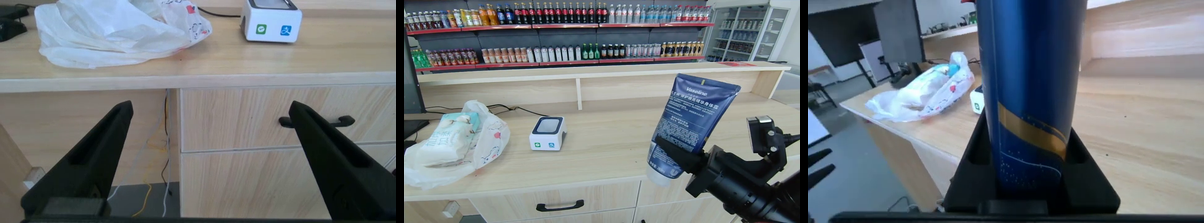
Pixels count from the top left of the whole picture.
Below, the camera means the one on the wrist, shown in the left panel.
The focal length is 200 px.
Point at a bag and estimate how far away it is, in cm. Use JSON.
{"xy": [117, 31], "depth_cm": 29.6}
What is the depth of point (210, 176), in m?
0.447
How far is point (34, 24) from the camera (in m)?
0.465
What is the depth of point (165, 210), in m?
1.080
